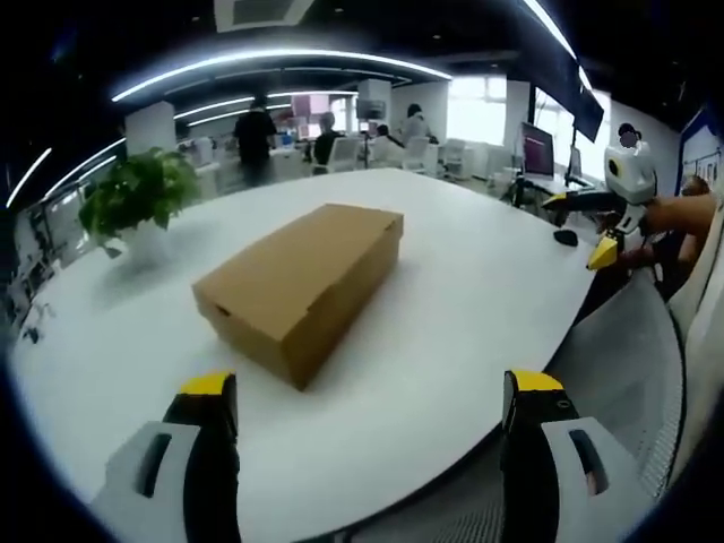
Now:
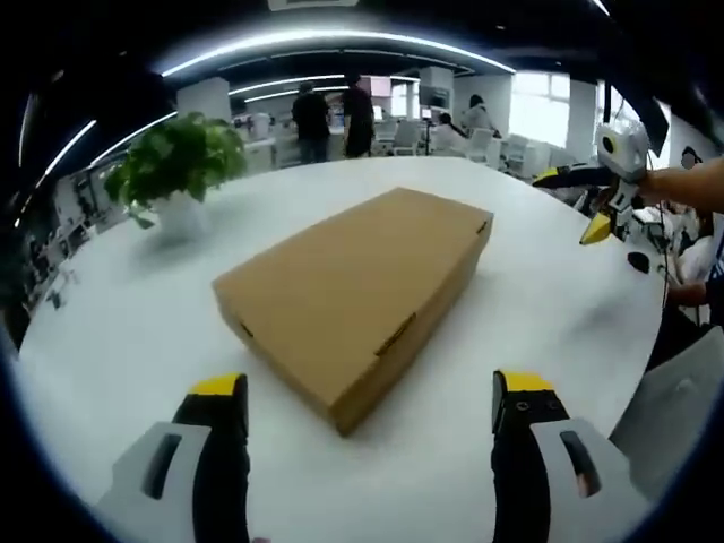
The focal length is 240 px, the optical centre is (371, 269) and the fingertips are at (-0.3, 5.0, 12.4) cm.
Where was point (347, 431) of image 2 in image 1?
[303, 384]
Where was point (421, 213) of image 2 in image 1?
[344, 221]
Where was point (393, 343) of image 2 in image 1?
[319, 305]
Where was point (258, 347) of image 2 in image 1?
[232, 322]
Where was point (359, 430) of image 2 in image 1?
[312, 383]
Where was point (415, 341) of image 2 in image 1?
[343, 307]
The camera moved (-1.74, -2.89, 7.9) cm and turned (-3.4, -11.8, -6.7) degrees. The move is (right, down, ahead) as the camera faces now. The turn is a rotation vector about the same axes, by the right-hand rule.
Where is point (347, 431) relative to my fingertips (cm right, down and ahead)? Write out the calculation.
Match in image 1: (303, 384)
Lens distortion: too large to triangulate
Depth ≈ 15.7 cm
Right of the camera ≈ -1.8 cm
Down from the camera ≈ 12.7 cm
From the fingertips = (right, down, depth) − fingertips = (-1.8, 12.7, 15.7) − (-0.3, 5.0, 12.4) = (-1.5, 7.7, 3.3) cm
Between the fingers? no
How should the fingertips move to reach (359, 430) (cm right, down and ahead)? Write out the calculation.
Match in image 1: (312, 383)
Lens distortion: too large to triangulate
Depth ≈ 16.4 cm
Right of the camera ≈ -1.0 cm
Down from the camera ≈ 13.1 cm
From the fingertips = (right, down, depth) − fingertips = (-1.0, 13.1, 16.4) − (-0.3, 5.0, 12.4) = (-0.7, 8.1, 4.0) cm
Between the fingers? no
